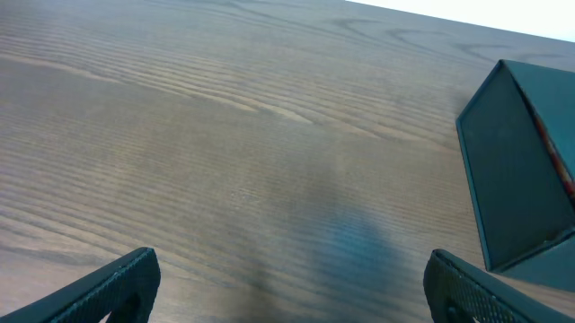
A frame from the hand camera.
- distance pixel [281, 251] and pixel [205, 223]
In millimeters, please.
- About 64mm apart.
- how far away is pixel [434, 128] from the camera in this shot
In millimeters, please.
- That's 327mm.
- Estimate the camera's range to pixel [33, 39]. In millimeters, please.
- Looks like 368mm.
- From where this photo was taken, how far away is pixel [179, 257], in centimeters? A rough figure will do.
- 21cm, roughly.
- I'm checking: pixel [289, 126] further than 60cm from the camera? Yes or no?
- No.
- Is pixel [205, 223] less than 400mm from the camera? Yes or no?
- Yes.
